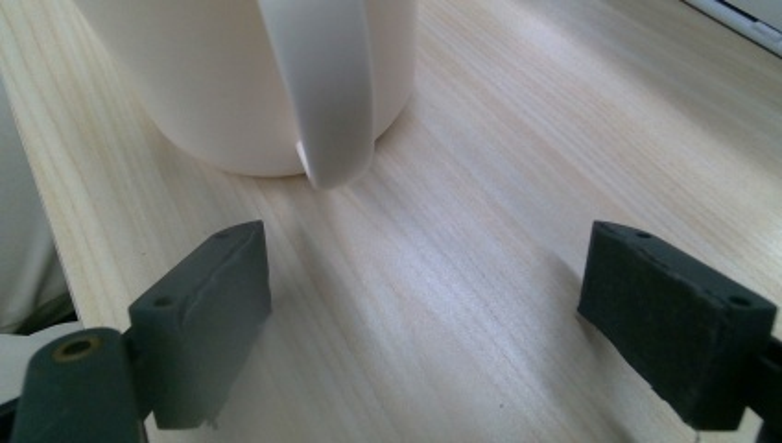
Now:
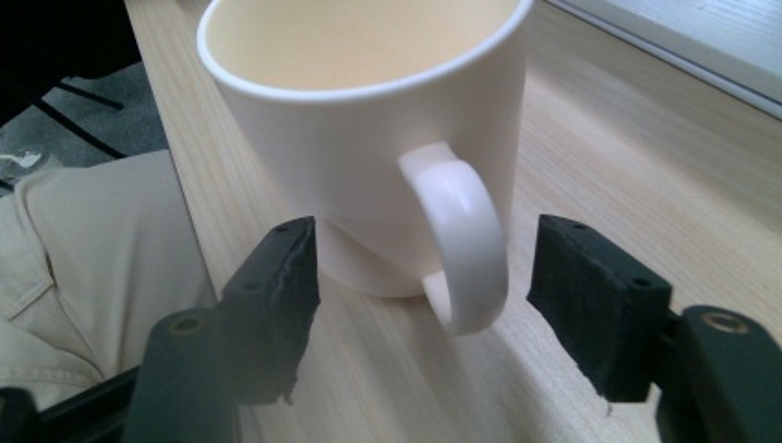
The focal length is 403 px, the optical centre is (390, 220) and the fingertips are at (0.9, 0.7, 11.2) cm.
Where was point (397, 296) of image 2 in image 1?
[273, 174]
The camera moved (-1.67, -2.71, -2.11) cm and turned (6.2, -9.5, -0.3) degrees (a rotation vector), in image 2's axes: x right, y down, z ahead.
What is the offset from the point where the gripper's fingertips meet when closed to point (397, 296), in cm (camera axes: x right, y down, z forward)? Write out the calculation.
In image 1: (273, 174)
Lens distortion: small
Without the rotation = (273, 174) rotated by (-6.2, 9.5, 0.3) degrees = (343, 218)
Parallax in y = 218 − 296 = -78 px
Pixels from centre = 218 − 220 = -2 px
Depth = (focal length × move down − pixels from centre × move ahead) / parallax = (403 × (-2.71) − (-2) × (-2.11)) / (-78) = (-1092.13 − 4.22) / (-78) = -1096.35 / (-78) = 14.1 cm
Right of the camera = (x − centre x) × depth / focal length = (397 − 390) × 14.1 / 403 = 0.2 cm
Down from the camera = (y − centre y) × depth / focal length = (296 − 220) × 14.1 / 403 = 2.7 cm
From the fingertips = (right, down, depth) − fingertips = (0.2, 2.7, 14.1) − (0.9, 0.7, 11.2) = (-0.7, 2.0, 2.9) cm
Between the fingers? no
